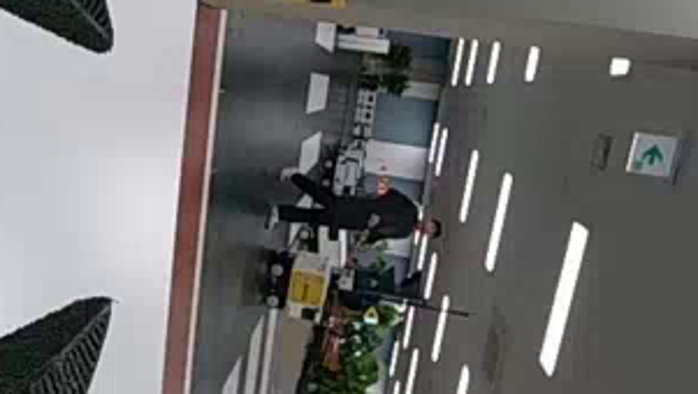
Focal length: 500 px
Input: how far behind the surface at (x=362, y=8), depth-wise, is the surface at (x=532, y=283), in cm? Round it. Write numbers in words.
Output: three hundred three centimetres
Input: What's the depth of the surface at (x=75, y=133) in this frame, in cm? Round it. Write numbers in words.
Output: thirty-six centimetres
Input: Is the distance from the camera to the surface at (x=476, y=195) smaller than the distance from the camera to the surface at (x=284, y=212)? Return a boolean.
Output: false
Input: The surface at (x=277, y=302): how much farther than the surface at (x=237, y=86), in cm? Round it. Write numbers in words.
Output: two hundred twenty-eight centimetres
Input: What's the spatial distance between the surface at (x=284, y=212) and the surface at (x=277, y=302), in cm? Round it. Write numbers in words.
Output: one hundred eight centimetres
